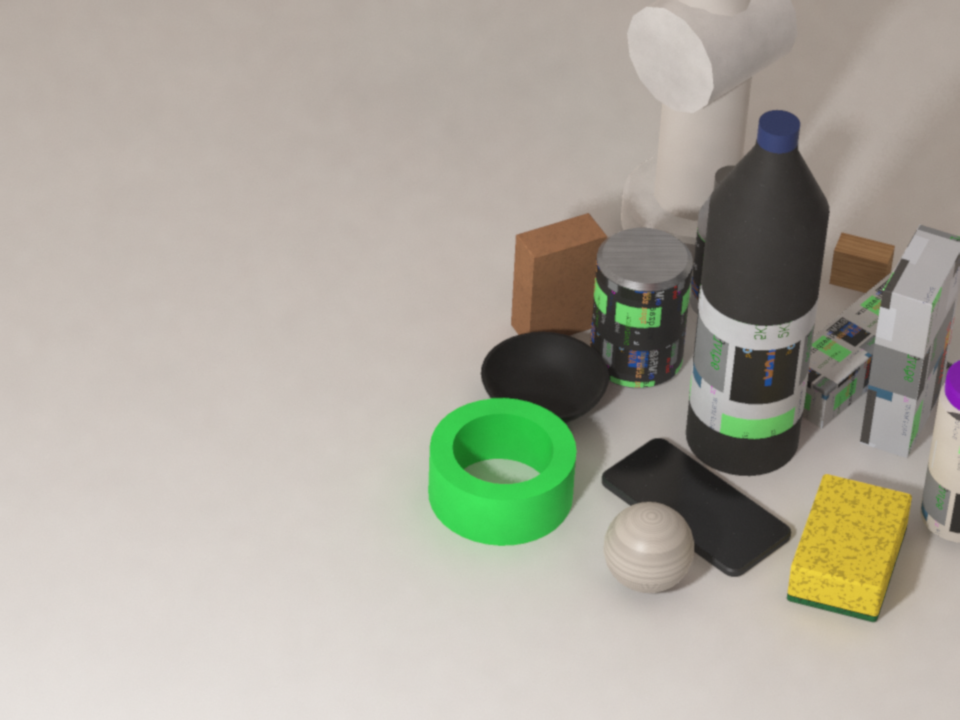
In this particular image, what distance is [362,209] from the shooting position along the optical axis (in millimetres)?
2890

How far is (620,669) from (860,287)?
46.8cm

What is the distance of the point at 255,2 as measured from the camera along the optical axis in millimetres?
3094

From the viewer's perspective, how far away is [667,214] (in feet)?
9.333

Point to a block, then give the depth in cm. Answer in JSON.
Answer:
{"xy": [860, 262], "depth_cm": 281.6}

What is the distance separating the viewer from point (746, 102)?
2782mm

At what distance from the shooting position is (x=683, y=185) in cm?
282.0

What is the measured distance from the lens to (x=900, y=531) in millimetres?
2585

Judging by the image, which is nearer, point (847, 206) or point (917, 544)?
point (917, 544)

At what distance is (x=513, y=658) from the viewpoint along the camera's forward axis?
2.526 m

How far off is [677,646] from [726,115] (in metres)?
0.466

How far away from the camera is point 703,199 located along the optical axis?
9.271 feet

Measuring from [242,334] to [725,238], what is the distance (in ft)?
1.456

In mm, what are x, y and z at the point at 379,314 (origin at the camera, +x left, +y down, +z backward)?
(80, -36, -2795)

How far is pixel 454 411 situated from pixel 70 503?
0.976ft

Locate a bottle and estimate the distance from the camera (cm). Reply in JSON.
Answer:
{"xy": [757, 306], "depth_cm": 255.6}

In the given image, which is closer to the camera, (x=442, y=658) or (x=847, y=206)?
(x=442, y=658)

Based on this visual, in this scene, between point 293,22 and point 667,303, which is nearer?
point 667,303

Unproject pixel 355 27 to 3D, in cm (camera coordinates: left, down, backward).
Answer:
(11.0, -29.3, -307.2)
